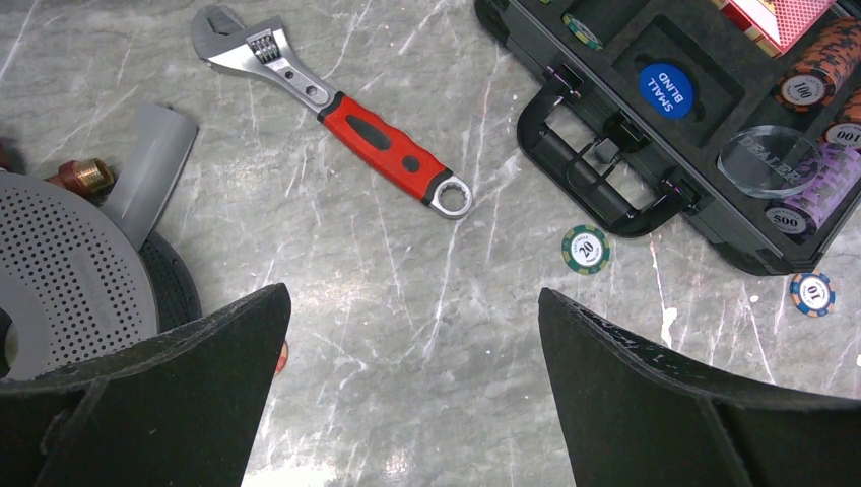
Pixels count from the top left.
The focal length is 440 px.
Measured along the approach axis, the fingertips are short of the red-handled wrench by 24.2 cm.
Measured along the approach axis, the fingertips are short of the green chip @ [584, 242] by 14.5 cm.
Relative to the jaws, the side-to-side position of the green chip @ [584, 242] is 12.9 cm to the right.
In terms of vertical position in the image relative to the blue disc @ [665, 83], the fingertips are further down.
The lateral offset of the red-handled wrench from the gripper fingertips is 13.8 cm to the left.
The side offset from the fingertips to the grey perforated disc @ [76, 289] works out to 19.3 cm to the left.
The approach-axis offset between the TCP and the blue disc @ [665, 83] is 23.8 cm.
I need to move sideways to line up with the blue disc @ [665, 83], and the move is 19.1 cm to the right.
